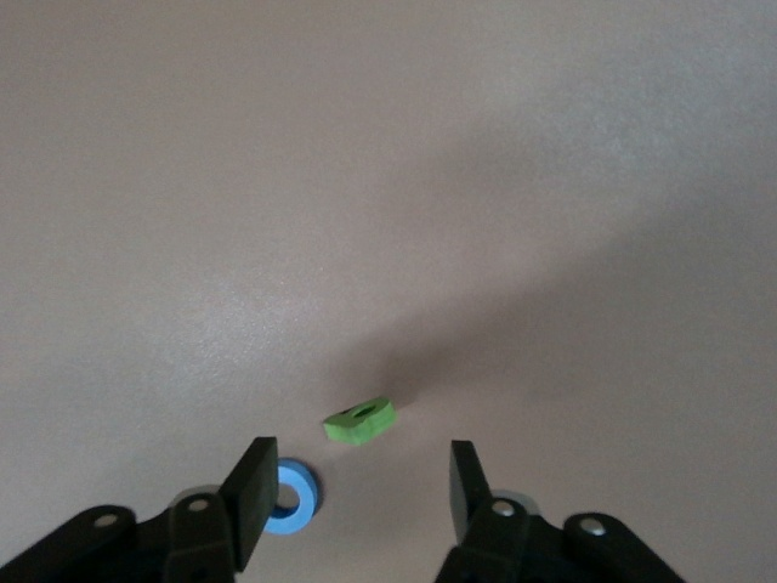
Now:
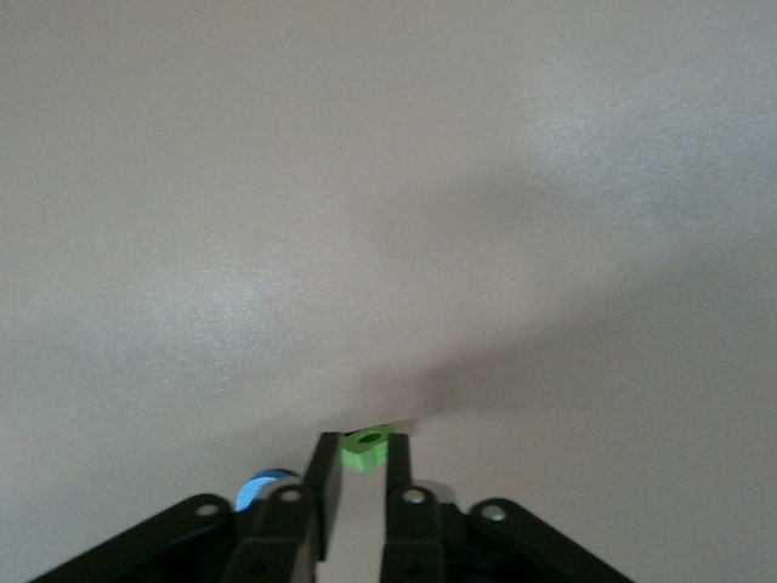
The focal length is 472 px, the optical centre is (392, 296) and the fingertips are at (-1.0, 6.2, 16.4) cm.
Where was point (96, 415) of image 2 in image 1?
[95, 432]
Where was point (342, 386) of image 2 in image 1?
[332, 365]
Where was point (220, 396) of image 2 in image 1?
[212, 394]
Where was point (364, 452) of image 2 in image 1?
[358, 425]
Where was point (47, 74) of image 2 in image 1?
out of view
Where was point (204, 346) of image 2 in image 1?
[189, 347]
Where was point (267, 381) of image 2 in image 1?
[257, 372]
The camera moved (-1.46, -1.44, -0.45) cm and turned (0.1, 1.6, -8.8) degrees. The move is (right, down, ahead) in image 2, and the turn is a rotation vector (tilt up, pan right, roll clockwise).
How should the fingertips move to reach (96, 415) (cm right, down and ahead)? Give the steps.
Match in image 1: (95, 432)
Lens distortion: small
With the camera's turn undone = (95, 432) rotated by (-0.1, -1.6, 8.8) degrees = (58, 386)
Shift in x = 58 - 96 = -38 px
Pixels from centre = 58 - 392 = -334 px
Depth = (focal length × move right - pixels from centre × move ahead) / shift = (472 × (-1.46) - (-334) × (-0.45)) / (-38) = (-689.12 - 150.3) / (-38) = -839.42 / (-38) = 22.1 cm
Right of the camera = (x - centre x) × depth / focal length = (96 - 392) × 22.1 / 472 = -13.9 cm
Down from the camera = (y - centre y) × depth / focal length = (415 - 296) × 22.1 / 472 = 5.6 cm
From the fingertips = (right, down, depth) - fingertips = (-13.9, 5.6, 22.1) - (-1.0, 6.2, 16.4) = (-12.9, -0.6, 5.7) cm
Between the fingers? no
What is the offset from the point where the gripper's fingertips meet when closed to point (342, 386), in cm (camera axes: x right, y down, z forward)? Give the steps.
Match in image 1: (332, 365)
Lens distortion: small
With the camera's turn undone = (332, 365) rotated by (-0.1, -1.6, 8.8) degrees = (309, 355)
Shift in x = 309 - 342 = -33 px
Pixels from centre = 309 - 392 = -83 px
Depth = (focal length × move right - pixels from centre × move ahead) / shift = (472 × (-1.46) - (-83) × (-0.45)) / (-33) = (-689.12 - 37.35) / (-33) = -726.47 / (-33) = 22.0 cm
Right of the camera = (x - centre x) × depth / focal length = (342 - 392) × 22.0 / 472 = -2.3 cm
Down from the camera = (y - centre y) × depth / focal length = (386 - 296) × 22.0 / 472 = 4.2 cm
From the fingertips = (right, down, depth) - fingertips = (-2.3, 4.2, 22.0) - (-1.0, 6.2, 16.4) = (-1.3, -2.0, 5.6) cm
Between the fingers? no
